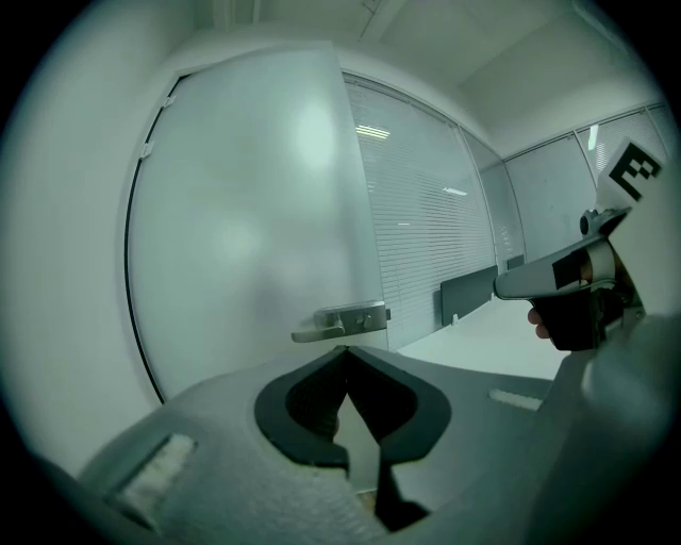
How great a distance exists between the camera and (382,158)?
0.662 meters

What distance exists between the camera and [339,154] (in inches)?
22.95

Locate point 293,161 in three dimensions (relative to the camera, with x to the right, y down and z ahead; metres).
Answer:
(-0.185, -0.409, 0.524)

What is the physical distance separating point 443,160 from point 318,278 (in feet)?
3.602

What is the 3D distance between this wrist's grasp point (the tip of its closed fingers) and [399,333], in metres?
0.651

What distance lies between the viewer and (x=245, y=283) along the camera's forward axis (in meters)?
0.458

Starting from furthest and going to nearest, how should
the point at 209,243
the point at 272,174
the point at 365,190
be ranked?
the point at 365,190 → the point at 272,174 → the point at 209,243

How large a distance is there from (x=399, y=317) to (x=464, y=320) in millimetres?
419

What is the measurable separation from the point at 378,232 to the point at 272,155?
1.671ft

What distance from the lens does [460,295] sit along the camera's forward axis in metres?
0.743

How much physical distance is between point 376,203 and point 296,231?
0.354 m

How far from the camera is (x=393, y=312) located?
658mm

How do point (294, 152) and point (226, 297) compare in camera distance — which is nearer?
point (226, 297)

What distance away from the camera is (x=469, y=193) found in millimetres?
920

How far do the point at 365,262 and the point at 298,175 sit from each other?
0.410m

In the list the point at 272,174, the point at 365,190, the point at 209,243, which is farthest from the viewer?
the point at 365,190

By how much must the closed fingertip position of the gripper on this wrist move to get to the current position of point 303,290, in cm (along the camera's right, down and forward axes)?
(-13.5, 1.4, 40.9)

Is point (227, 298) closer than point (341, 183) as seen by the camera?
Yes

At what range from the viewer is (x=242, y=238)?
0.460m

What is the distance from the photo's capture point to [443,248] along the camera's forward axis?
0.782m

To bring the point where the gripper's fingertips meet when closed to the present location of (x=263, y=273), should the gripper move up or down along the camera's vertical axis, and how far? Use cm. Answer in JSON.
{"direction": "up", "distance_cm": 4.3}

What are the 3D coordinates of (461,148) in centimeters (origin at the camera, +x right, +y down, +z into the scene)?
(97.7, -99.8, 94.9)

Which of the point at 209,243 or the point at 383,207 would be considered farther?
the point at 383,207

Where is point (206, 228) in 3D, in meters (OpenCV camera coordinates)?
(-0.437, -0.134, 0.420)

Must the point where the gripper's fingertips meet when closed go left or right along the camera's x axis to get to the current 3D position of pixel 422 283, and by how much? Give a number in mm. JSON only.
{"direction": "right", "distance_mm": 380}

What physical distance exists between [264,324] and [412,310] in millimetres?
614

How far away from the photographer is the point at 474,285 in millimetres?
798
